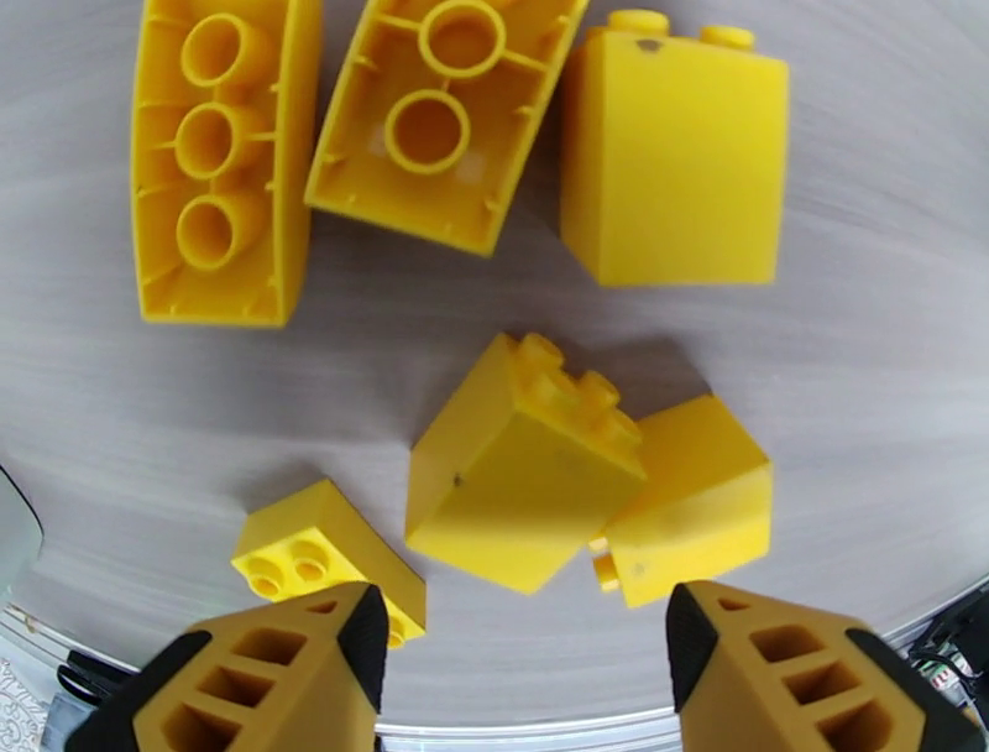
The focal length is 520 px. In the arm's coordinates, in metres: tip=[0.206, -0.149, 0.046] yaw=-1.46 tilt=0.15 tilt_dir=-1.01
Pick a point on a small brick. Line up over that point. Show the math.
Small brick: pixel (325, 558)
Spot straight below the gripper: (514, 580)
Offset right in the picture ≈ -0.042 m
Offset up in the picture ≈ -0.006 m, after correcting for the viewing angle (in raw pixels, the point is above the landing spot)
Picture right, in the arm's axes = (cos(yaw), sin(yaw)) = (cos(-1.46), sin(-1.46)) = (0.111, -0.994)
Picture up, in the arm's axes = (-sin(yaw), cos(yaw)) = (0.994, 0.111)
Move = offset right × picture right + offset up × picture up = -0.042 × (0.111, -0.994) + (-0.006) × (0.994, 0.111) = (-0.011, 0.041) m
New position = tip + move = (0.206, -0.149) + (-0.011, 0.041) = (0.195, -0.108) m
Distance to move = √((-0.011)² + 0.041²) = 0.042 m
Lined up before moving (within 0.02 m)? 0.042 ≥ 0.02, so no
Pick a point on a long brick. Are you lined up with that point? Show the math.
Long brick: pixel (224, 160)
Spot straight below the gripper: (514, 580)
Offset right in the picture ≈ -0.050 m
Offset up in the picture ≈ 0.082 m
Picture right, in the arm's axes = (cos(yaw), sin(yaw)) = (cos(-1.46), sin(-1.46)) = (0.111, -0.994)
Picture up, in the arm's axes = (-sin(yaw), cos(yaw)) = (0.994, 0.111)
Move = offset right × picture right + offset up × picture up = -0.050 × (0.111, -0.994) + 0.082 × (0.994, 0.111) = (0.076, 0.059) m
New position = tip + move = (0.206, -0.149) + (0.076, 0.059) = (0.282, -0.090) m
Distance to move = √(0.076² + 0.059²) = 0.096 m
Lined up (within 0.02 m)? 0.096 ≥ 0.02, so no
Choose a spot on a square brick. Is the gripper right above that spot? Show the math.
Square brick: pixel (438, 119)
Spot straight below the gripper: (514, 580)
Offset right in the picture ≈ -0.012 m
Offset up in the picture ≈ 0.086 m
Picture right, in the arm's axes = (cos(yaw), sin(yaw)) = (cos(-1.46), sin(-1.46)) = (0.111, -0.994)
Picture up, in the arm's axes = (-sin(yaw), cos(yaw)) = (0.994, 0.111)
Move = offset right × picture right + offset up × picture up = -0.012 × (0.111, -0.994) + 0.086 × (0.994, 0.111) = (0.084, 0.021) m
New position = tip + move = (0.206, -0.149) + (0.084, 0.021) = (0.290, -0.128) m
Distance to move = √(0.084² + 0.021²) = 0.087 m
Lined up (within 0.02 m)? 0.087 ≥ 0.02, so no
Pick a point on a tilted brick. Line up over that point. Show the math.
Tilted brick: pixel (521, 464)
Spot straight below the gripper: (514, 580)
Offset right in the picture ≈ 0.001 m
Offset up in the picture ≈ 0.029 m
Picture right, in the arm's axes = (cos(yaw), sin(yaw)) = (cos(-1.46), sin(-1.46)) = (0.111, -0.994)
Picture up, in the arm's axes = (-sin(yaw), cos(yaw)) = (0.994, 0.111)
Move = offset right × picture right + offset up × picture up = 0.001 × (0.111, -0.994) + 0.029 × (0.994, 0.111) = (0.029, 0.002) m
New position = tip + move = (0.206, -0.149) + (0.029, 0.002) = (0.235, -0.147) m
Distance to move = √(0.029² + 0.002²) = 0.029 m
Lined up before moving (within 0.02 m)? 0.029 ≥ 0.02, so no
